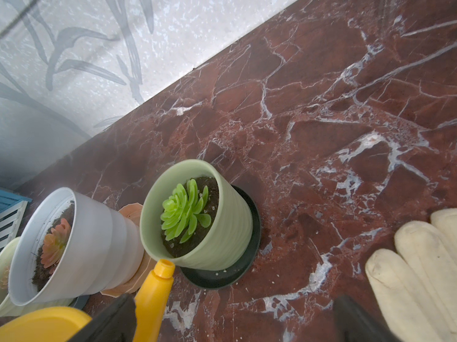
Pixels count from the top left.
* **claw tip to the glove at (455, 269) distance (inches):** 7.6
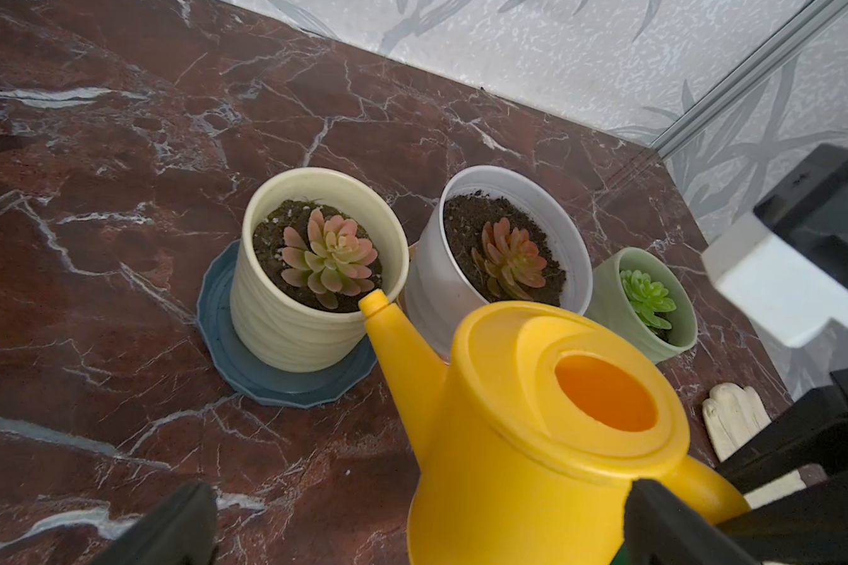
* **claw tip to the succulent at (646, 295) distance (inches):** 14.8
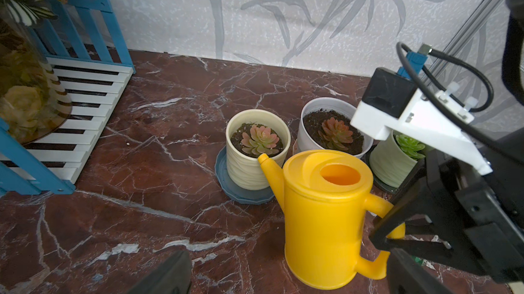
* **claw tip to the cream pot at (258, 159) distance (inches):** 7.8
